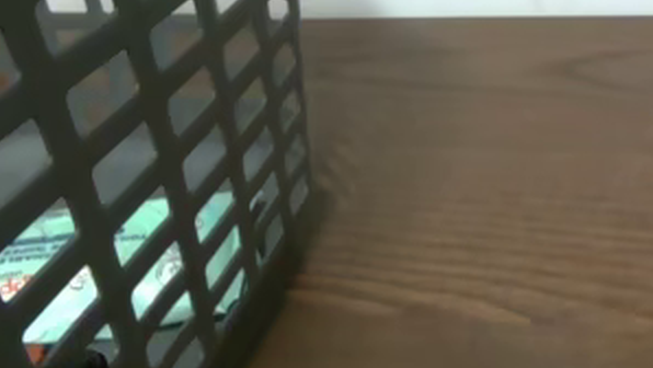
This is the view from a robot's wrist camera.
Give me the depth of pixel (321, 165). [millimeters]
around 453 mm
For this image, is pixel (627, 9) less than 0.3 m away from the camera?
no
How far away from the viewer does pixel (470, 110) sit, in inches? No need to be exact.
around 19 in
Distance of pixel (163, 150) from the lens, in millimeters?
around 221 mm
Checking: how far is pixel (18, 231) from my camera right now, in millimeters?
around 172 mm
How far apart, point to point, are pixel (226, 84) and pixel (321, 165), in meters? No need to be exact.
around 0.21 m
